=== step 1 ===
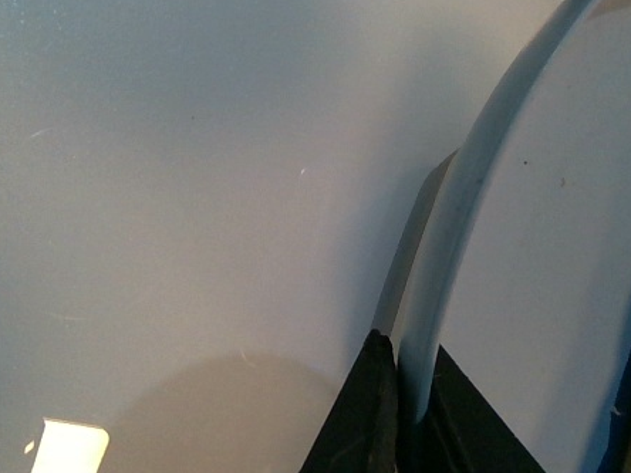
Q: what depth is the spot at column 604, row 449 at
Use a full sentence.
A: The spot at column 604, row 449 has a depth from the camera of 5.3 inches.
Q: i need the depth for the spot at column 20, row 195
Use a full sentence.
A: The spot at column 20, row 195 appears at a camera distance of 11.6 inches.
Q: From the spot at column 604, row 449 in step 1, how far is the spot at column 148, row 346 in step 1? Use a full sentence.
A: The actual distance between the spot at column 604, row 449 in step 1 and the spot at column 148, row 346 in step 1 is close to 10.3 inches.
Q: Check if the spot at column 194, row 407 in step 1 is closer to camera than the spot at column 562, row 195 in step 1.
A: No.
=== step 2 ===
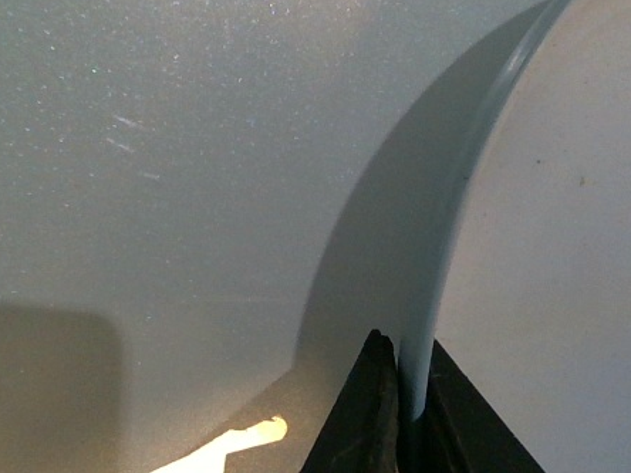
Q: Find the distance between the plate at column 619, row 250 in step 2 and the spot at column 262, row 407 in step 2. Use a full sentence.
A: The estimated distance from the spot at column 262, row 407 in step 2 to the plate at column 619, row 250 in step 2 is 3.4 inches.
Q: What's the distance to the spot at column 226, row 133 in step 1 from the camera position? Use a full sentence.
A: The spot at column 226, row 133 in step 1 sits 14.2 inches from the camera.
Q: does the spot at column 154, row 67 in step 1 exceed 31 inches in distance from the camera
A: No.
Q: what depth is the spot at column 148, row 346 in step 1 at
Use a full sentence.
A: The spot at column 148, row 346 in step 1 sits 13.2 inches from the camera.
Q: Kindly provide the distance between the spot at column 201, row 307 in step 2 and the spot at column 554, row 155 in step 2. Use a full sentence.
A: The estimated distance from the spot at column 554, row 155 in step 2 to the spot at column 201, row 307 in step 2 is 3.0 inches.
